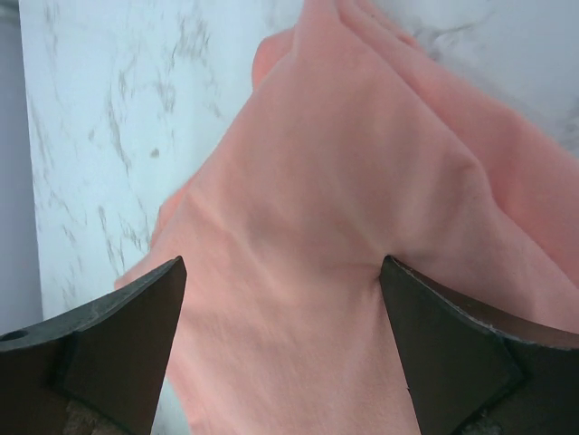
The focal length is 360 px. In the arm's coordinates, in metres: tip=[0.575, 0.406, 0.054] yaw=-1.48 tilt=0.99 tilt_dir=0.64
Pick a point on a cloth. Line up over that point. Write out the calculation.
Cloth: at (360, 154)
Where the gripper would land: (299, 263)
Error right in the image ≈ 0.028 m
Error up in the image ≈ 0.047 m
Image right, in the arm's axes = (cos(yaw), sin(yaw)) = (cos(-1.48), sin(-1.48)) = (0.091, -0.996)
Image up, in the arm's axes = (-sin(yaw), cos(yaw)) = (0.996, 0.091)
Move = error right × image right + error up × image up = 0.028 × (0.091, -0.996) + 0.047 × (0.996, 0.091) = (0.049, -0.024) m
Target = tip + move = (0.575, 0.406) + (0.049, -0.024) = (0.624, 0.382) m
Distance to move = √(0.049² + (-0.024)²) = 0.055 m
Lined up before moving (within 0.02 m)? 0.055 ≥ 0.02, so no
